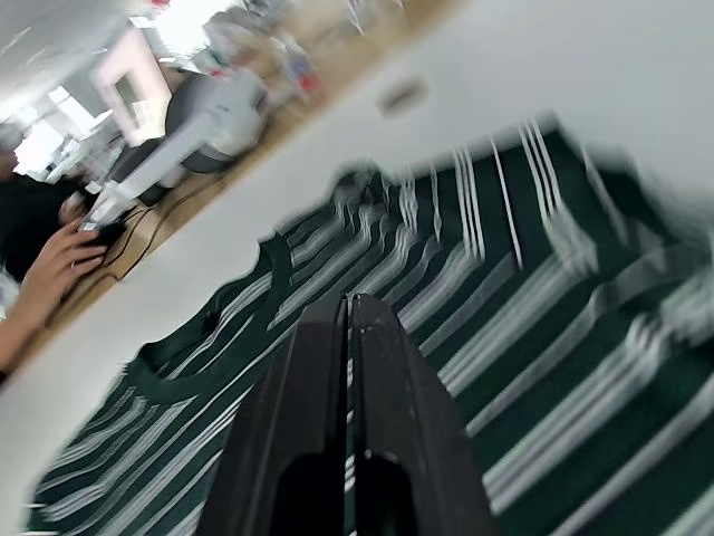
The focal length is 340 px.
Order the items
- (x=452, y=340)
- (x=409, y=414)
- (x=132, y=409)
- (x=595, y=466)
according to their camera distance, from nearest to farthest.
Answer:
(x=409, y=414), (x=595, y=466), (x=452, y=340), (x=132, y=409)

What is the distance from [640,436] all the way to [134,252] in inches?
23.20

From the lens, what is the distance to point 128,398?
11.07 inches

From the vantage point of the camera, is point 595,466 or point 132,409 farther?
point 132,409

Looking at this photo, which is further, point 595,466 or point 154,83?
point 154,83

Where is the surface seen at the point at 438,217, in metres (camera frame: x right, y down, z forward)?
(0.048, -0.042, 0.205)

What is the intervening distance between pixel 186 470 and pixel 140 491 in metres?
0.04

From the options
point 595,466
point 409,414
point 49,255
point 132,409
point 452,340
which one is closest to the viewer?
point 409,414

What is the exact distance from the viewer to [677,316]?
0.12 meters

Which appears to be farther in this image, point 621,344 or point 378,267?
point 378,267

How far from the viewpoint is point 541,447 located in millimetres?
115

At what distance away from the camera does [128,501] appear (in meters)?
0.21

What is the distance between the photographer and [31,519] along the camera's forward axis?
25.7 cm

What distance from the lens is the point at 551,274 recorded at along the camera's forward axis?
147 millimetres

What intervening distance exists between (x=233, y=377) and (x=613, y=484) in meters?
0.20

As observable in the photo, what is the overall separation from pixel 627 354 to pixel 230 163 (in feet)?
1.64

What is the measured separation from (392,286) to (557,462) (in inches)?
4.42

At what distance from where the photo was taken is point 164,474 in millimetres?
211

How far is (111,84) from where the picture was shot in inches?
28.57

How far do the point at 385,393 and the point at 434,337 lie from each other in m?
0.11

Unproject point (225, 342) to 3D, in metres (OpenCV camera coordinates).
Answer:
(-0.100, 0.041, 0.252)

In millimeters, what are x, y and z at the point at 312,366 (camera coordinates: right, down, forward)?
(-9, 15, 64)

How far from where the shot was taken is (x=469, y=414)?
13.2 cm
